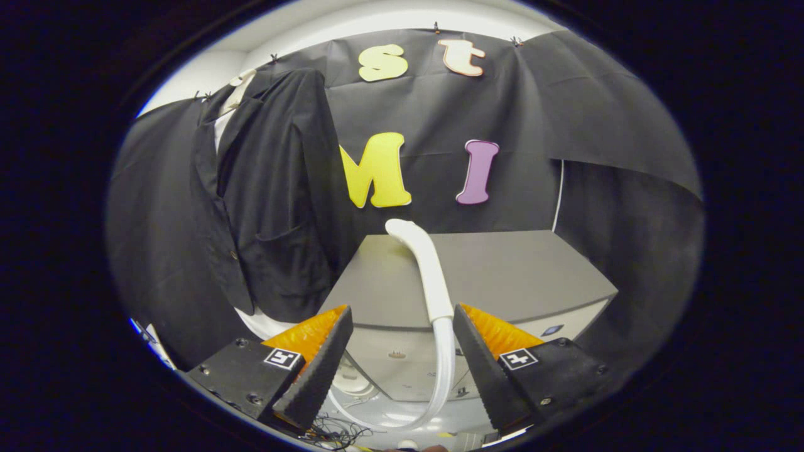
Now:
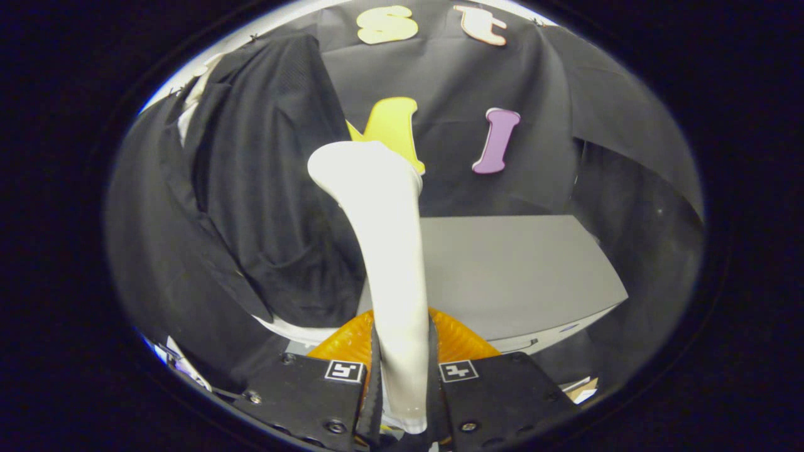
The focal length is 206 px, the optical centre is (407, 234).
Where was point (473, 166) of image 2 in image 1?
[457, 196]
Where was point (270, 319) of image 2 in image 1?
[251, 311]
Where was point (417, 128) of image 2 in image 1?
[404, 160]
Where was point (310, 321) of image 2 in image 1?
[288, 314]
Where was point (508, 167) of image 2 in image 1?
[491, 198]
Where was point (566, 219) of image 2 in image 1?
[551, 233]
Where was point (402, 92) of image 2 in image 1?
[392, 128]
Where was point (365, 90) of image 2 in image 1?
[362, 124]
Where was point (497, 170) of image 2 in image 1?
[481, 201]
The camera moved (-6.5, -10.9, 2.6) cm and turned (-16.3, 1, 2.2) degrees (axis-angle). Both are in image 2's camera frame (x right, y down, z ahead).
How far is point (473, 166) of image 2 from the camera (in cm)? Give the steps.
Match in image 1: (457, 196)
Lens distortion: too large to triangulate
Estimated depth ~ 67.0 cm
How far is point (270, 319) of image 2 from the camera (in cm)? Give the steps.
Match in image 1: (251, 311)
Lens distortion: too large to triangulate
Estimated depth ~ 38.4 cm
